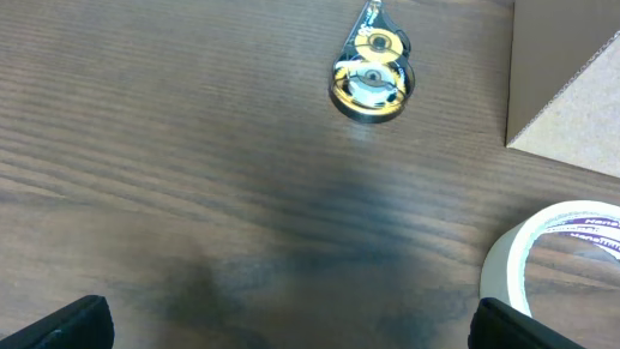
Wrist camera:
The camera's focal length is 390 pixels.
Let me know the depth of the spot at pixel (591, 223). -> 18.3 centimeters
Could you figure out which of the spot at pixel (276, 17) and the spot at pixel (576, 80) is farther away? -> the spot at pixel (276, 17)
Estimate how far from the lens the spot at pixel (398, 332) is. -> 16.9 centimeters
